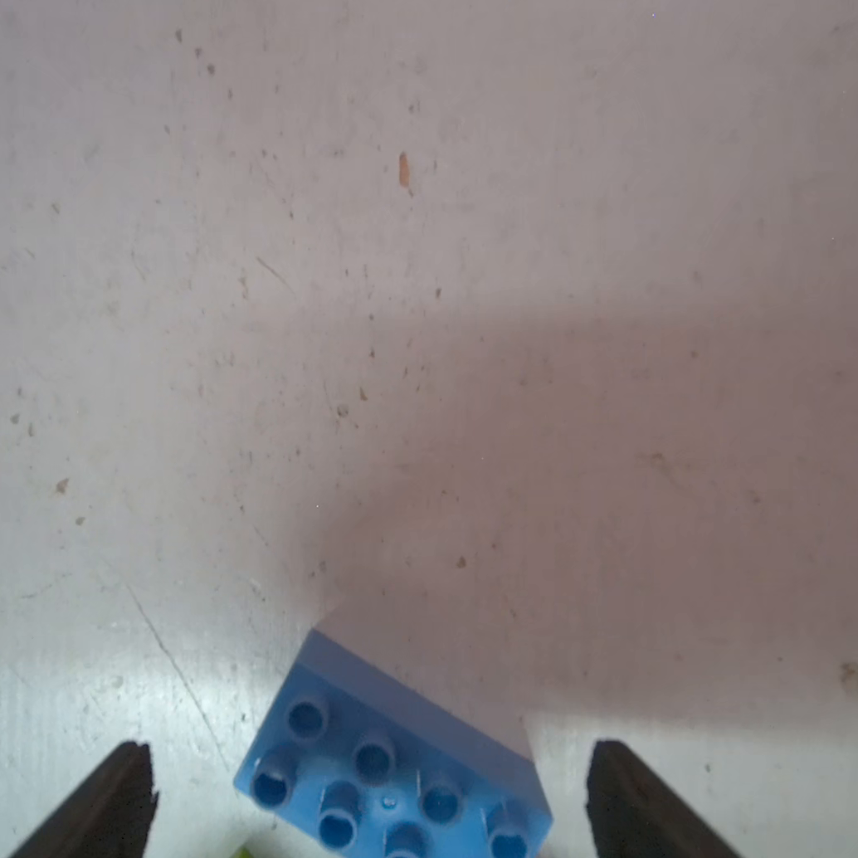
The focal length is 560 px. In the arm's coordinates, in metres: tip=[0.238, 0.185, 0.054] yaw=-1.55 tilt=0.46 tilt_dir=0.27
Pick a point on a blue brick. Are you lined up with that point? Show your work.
Blue brick: pixel (396, 787)
Spot straight below the gripper: (374, 693)
Offset right in the image: about 0.006 m
Offset up in the image: about -0.018 m
Image right, in the arm's axes = (cos(yaw), sin(yaw)) = (cos(-1.55), sin(-1.55)) = (0.021, -1.000)
Image up, in the arm's axes = (-sin(yaw), cos(yaw)) = (1.000, 0.021)
Move = offset right * image right + offset up * image up = 0.006 * (0.021, -1.000) + (-0.018) * (1.000, 0.021) = (-0.018, -0.006) m
New position = tip + move = (0.238, 0.185) + (-0.018, -0.006) = (0.220, 0.179) m
Distance to move = sqrt((-0.018)^2 + (-0.006)^2) = 0.019 m
Lined up (within 0.02 m)? 0.019 < 0.02, so yes
